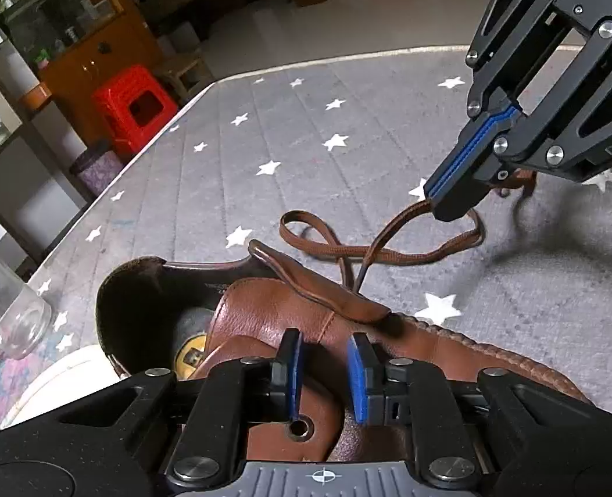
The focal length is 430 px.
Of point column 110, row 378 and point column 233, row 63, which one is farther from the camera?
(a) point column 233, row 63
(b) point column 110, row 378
(a) point column 233, row 63
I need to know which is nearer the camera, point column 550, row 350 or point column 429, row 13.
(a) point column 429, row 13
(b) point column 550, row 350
(b) point column 550, row 350
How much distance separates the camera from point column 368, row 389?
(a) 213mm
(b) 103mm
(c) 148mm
(b) 103mm
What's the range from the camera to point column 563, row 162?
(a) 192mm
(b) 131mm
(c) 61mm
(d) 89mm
(b) 131mm
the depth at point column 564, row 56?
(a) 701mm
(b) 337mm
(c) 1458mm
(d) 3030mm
(b) 337mm
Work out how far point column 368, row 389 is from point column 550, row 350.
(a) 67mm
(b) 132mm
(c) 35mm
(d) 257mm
(b) 132mm
